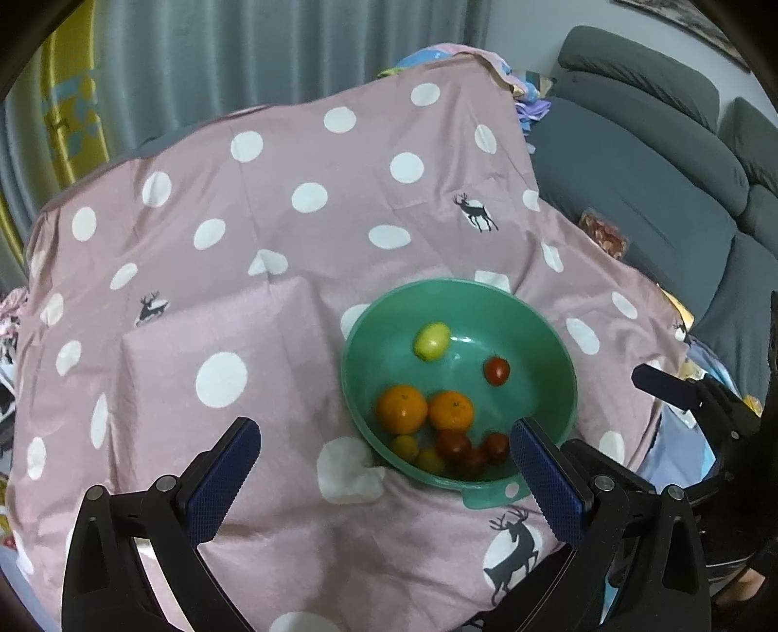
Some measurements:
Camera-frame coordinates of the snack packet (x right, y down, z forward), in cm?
(45.8, -20.7, 48.9)
